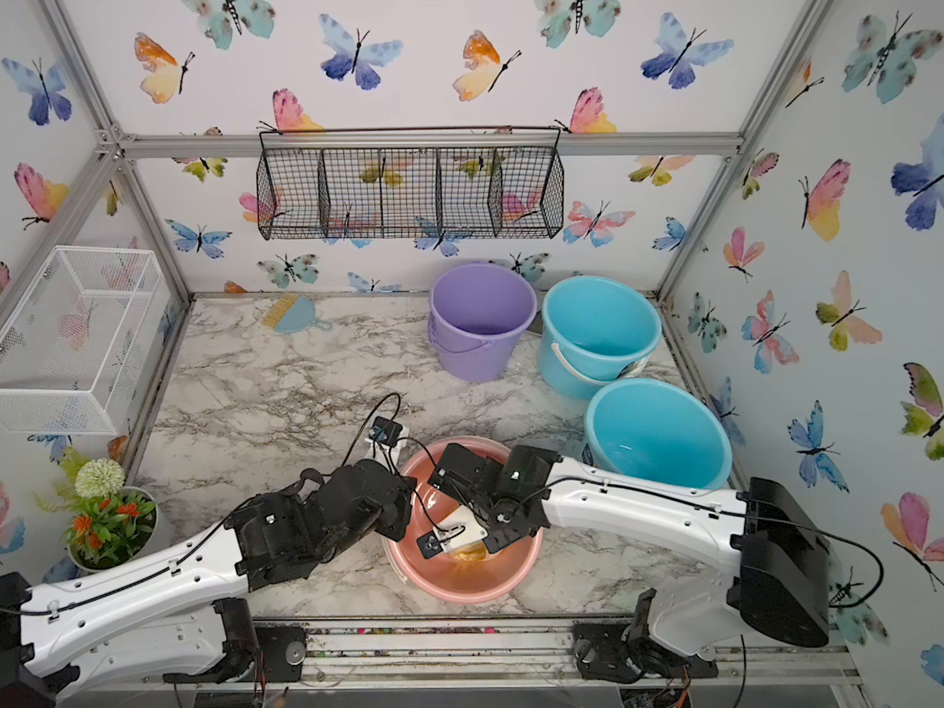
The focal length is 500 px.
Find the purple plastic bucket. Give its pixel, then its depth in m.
(476, 332), 0.928 m
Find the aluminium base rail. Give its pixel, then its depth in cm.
(470, 652), 76.8 cm
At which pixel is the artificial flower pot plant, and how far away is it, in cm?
(110, 516), 71.8 cm
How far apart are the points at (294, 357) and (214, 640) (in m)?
0.598
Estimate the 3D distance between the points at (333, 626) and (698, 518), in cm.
57.1
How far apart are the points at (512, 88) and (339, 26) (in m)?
0.313
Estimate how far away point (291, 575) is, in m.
0.515
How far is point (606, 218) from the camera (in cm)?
111.4
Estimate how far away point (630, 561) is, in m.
0.844
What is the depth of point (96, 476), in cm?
75.8
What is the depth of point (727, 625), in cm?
52.7
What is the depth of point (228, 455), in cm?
97.1
